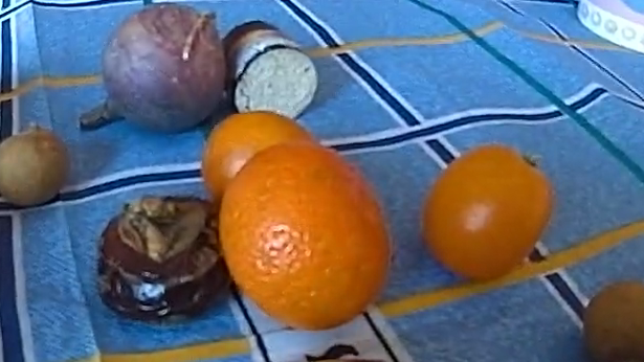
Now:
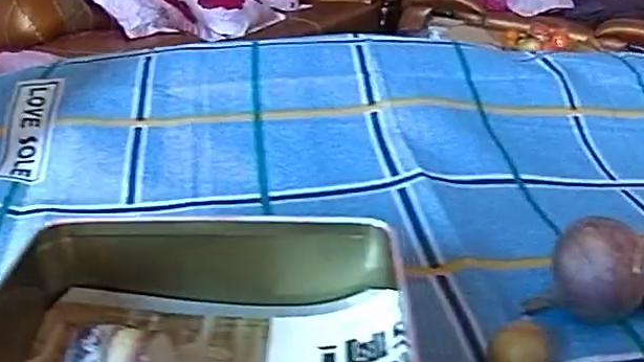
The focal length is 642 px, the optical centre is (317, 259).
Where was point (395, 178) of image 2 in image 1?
[4, 10]
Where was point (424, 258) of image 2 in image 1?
out of view
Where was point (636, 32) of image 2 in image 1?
out of view
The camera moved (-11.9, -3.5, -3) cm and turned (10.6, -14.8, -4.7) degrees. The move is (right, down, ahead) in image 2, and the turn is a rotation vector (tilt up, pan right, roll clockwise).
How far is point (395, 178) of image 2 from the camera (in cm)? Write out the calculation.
In image 1: (4, 10)
Lens distortion: too large to triangulate
Depth by eye ≈ 37.2 cm
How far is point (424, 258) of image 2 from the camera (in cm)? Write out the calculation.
In image 1: out of view, so can't triangulate
Depth by eye ≈ 31.7 cm
